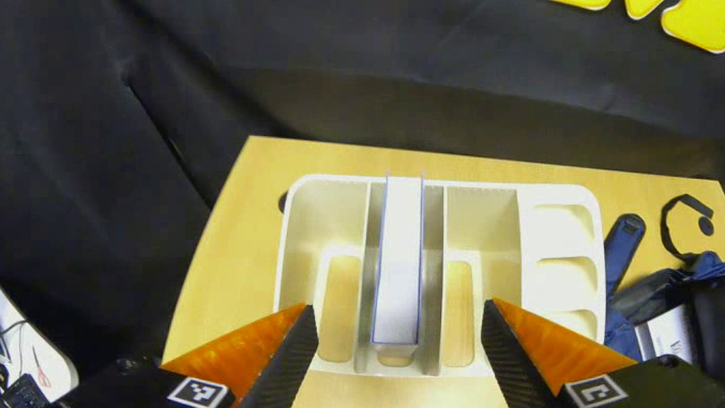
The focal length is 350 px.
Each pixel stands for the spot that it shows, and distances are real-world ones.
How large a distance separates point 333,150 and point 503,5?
1.308 feet

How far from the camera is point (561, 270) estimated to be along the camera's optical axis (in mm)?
298

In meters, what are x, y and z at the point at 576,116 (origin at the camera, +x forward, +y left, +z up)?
(0.470, -0.358, 0.161)

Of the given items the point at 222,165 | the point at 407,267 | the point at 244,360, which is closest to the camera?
the point at 244,360

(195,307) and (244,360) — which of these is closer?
(244,360)

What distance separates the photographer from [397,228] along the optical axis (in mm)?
260

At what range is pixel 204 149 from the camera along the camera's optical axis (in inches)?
30.33

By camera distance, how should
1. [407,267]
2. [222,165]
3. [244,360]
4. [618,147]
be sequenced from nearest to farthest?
[244,360]
[407,267]
[618,147]
[222,165]

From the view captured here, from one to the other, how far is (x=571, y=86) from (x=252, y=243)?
569mm

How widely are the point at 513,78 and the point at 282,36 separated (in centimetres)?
37.6

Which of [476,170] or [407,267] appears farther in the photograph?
[476,170]

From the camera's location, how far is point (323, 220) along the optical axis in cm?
42.8

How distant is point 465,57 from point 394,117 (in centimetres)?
17.5

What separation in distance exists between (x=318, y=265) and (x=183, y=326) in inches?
9.15

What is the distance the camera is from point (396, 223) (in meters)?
0.26

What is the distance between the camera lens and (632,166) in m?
0.54

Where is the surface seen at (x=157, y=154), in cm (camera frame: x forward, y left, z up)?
(68.7, 48.4, 11.3)

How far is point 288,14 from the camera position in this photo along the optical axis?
1.428 feet

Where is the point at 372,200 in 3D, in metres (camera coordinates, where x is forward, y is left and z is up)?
(0.364, -0.010, 0.004)

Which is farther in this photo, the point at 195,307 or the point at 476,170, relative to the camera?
the point at 476,170

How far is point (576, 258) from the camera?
296 mm

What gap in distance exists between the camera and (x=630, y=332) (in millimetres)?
342

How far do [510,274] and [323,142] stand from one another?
42.7 cm
